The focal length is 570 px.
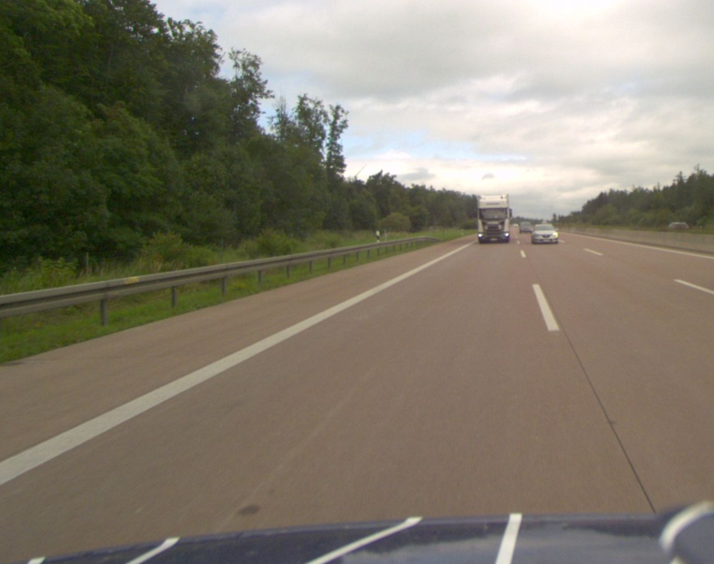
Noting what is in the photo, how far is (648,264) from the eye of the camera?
59.7 ft

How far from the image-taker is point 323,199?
79146 millimetres

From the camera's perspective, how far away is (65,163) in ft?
130

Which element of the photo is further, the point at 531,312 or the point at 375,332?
the point at 531,312

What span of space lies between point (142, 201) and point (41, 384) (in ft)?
148

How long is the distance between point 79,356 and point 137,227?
39985mm

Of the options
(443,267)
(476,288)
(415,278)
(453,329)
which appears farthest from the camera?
(443,267)

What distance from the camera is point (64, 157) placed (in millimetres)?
41049

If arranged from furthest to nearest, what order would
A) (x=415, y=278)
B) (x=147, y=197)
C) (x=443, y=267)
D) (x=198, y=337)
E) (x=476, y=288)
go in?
(x=147, y=197)
(x=443, y=267)
(x=415, y=278)
(x=476, y=288)
(x=198, y=337)

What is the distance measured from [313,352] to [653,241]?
30219 mm

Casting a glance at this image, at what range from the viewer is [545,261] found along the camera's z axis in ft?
71.9

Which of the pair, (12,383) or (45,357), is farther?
(45,357)

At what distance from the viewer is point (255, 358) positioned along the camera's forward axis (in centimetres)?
847

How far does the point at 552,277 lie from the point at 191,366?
1095 cm

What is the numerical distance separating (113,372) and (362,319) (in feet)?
13.1

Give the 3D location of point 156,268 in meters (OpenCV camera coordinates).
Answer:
(-8.13, -0.73, 28.65)

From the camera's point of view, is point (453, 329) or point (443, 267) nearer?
point (453, 329)

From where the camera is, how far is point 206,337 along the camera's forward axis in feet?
33.3

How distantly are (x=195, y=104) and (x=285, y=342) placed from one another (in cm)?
6433

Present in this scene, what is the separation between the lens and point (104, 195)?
4234 cm

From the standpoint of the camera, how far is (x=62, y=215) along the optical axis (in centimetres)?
4474

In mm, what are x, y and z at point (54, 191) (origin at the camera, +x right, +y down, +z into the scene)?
(-17109, -5747, 40599)

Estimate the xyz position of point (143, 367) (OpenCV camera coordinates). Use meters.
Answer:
(-2.46, 1.02, 8.35)
